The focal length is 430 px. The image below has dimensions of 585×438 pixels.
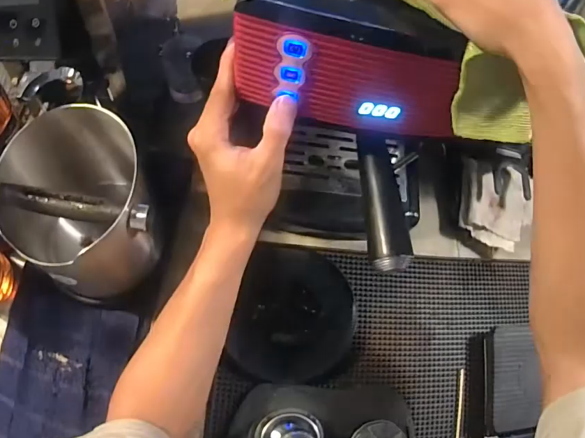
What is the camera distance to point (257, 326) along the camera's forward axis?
46.5 centimetres

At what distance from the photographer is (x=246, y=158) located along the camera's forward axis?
318 millimetres

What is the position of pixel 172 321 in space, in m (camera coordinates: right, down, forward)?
(-0.101, 0.089, 0.349)

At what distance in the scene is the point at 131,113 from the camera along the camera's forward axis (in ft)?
1.57

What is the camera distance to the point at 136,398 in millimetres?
342

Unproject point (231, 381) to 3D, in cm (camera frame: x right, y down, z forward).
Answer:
(-6.2, 17.4, 43.1)

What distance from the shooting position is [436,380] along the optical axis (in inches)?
18.13

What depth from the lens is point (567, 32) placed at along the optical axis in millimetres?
204

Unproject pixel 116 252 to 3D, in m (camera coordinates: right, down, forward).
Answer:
(-0.161, 0.033, 0.372)

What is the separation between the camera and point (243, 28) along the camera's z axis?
0.855ft

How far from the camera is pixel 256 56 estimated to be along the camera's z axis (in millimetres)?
279

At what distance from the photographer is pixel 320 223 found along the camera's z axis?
1.702ft
